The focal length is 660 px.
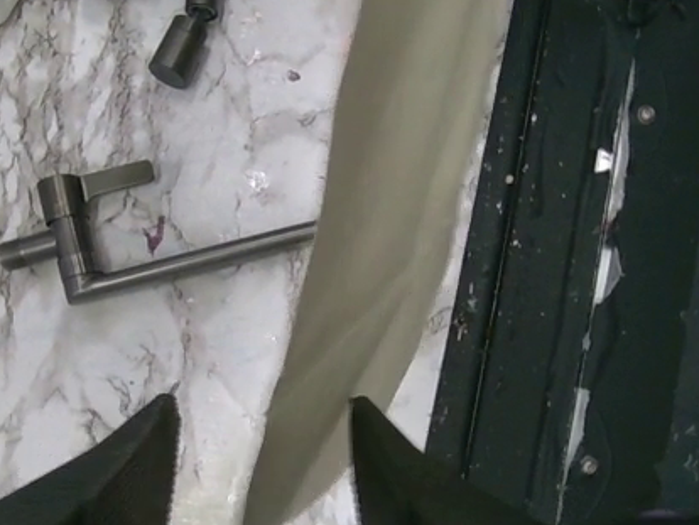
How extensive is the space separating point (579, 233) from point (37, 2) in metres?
0.416

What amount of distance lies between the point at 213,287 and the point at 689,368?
0.320 meters

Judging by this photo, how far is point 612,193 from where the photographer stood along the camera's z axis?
0.468 metres

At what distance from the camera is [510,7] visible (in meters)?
0.493

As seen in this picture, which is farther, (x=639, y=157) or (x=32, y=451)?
(x=639, y=157)

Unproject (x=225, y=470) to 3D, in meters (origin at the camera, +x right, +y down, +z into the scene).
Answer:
(-0.082, 0.138, 0.424)

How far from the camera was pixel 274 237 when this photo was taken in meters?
0.428

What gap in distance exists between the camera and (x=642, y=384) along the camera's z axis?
445 mm

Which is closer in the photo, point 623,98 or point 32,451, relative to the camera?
point 32,451

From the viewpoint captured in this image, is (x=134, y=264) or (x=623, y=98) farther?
(x=623, y=98)

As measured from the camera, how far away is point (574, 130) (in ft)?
1.566

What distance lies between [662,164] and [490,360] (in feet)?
0.582

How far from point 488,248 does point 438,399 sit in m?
0.108

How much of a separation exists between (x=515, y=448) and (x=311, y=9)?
0.334 m

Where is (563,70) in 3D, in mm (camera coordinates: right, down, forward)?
(147, -132, 485)

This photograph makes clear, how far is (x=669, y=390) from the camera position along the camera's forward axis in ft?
1.460

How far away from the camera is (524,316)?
17.85 inches

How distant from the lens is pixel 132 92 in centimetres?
46.7

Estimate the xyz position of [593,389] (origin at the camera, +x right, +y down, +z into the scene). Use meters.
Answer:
(0.160, 0.084, 0.443)

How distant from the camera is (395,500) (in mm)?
88

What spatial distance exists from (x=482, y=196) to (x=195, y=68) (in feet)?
0.712
